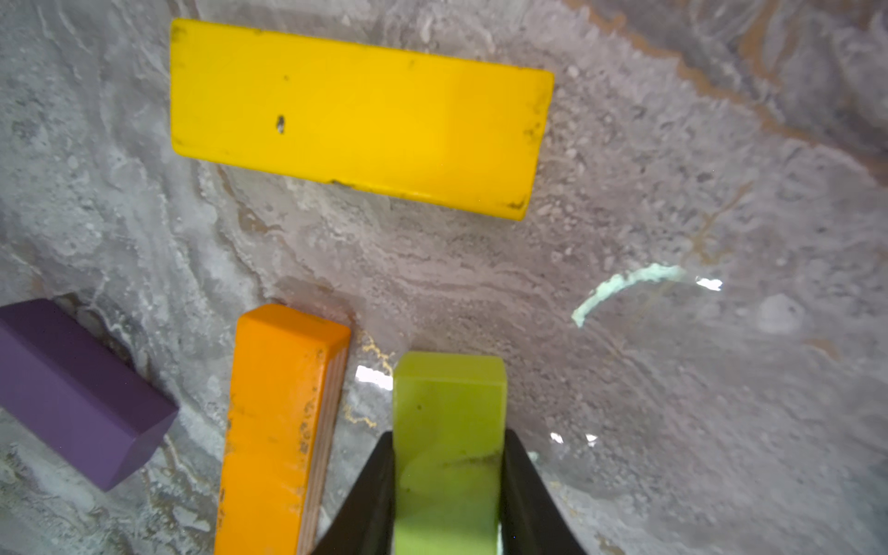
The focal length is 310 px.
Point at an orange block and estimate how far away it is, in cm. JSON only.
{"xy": [291, 348], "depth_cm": 8.6}
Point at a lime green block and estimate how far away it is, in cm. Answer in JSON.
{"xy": [448, 409], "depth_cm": 8.1}
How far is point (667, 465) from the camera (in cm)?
9.3
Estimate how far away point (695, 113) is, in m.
0.08
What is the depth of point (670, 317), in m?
0.09
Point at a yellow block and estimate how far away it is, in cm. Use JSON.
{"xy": [414, 126], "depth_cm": 7.0}
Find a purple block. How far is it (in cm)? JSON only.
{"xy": [88, 405], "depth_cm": 9.9}
